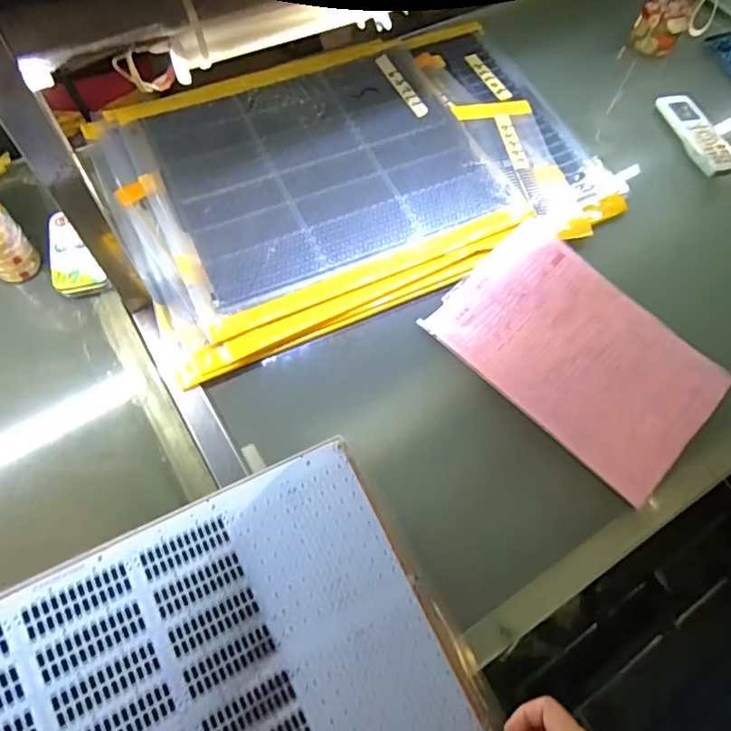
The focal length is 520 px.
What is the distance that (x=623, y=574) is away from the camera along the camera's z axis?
1023 millimetres

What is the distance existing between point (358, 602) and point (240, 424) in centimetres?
21.1

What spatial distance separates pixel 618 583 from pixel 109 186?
1.11 metres

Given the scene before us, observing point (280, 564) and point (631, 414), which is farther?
point (631, 414)

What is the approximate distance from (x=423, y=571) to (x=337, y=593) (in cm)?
8.3

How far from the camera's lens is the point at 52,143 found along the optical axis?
0.39 meters

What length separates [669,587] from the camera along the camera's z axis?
99.1 centimetres

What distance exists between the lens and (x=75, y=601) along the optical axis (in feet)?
1.35

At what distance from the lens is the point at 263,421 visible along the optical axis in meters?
0.56

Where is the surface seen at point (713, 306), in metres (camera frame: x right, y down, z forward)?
(0.525, -0.089, 0.786)

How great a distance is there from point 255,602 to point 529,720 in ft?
0.81

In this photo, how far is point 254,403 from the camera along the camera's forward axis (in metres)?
0.56

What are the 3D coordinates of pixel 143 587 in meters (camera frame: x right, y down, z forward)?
(-0.187, 0.187, 0.438)

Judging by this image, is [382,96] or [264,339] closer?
[264,339]

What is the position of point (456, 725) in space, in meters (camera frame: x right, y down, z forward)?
(0.076, 0.300, 0.434)

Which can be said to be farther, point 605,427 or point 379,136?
point 379,136

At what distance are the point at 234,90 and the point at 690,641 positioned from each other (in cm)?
102.3

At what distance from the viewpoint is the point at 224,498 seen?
50.0 cm

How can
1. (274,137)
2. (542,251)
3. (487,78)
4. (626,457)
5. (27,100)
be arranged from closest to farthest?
(27,100)
(626,457)
(542,251)
(274,137)
(487,78)

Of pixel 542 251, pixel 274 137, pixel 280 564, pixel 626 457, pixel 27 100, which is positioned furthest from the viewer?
pixel 274 137

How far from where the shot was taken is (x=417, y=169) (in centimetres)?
69.2

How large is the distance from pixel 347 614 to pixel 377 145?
57.7cm

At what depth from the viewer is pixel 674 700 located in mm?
718
